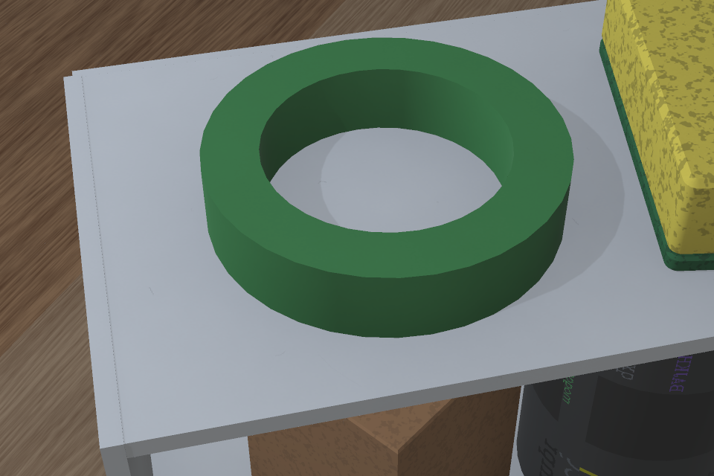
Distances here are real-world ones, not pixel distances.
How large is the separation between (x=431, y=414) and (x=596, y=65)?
13.6cm

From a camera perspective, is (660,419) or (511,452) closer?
(660,419)

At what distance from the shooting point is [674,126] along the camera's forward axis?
0.362 m

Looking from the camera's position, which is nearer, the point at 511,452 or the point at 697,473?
the point at 697,473

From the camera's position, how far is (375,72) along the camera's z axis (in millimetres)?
402

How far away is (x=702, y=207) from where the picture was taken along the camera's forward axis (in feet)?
1.149

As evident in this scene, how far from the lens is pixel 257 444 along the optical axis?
484 millimetres

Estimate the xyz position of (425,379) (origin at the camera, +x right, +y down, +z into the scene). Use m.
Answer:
(0.018, 0.038, 0.340)

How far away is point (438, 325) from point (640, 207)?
0.274 ft

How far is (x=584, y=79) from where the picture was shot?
0.437 m

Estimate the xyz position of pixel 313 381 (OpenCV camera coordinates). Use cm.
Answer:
(-1.2, 3.9, 34.0)

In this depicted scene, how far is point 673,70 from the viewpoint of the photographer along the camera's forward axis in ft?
1.251

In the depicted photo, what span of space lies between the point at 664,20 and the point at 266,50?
0.140m

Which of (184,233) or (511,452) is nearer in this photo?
(184,233)

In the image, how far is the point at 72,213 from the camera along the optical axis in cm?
154.7

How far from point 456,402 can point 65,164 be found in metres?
1.261

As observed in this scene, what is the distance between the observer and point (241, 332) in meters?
0.352

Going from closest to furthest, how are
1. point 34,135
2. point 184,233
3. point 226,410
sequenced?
point 226,410, point 184,233, point 34,135

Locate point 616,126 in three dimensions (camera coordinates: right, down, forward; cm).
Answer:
(8.7, -3.7, 41.8)

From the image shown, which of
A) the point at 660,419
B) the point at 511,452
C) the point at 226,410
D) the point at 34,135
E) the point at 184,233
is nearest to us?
the point at 226,410

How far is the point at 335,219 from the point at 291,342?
0.052 meters

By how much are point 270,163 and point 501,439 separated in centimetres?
16.0

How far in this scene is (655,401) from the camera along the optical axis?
430mm
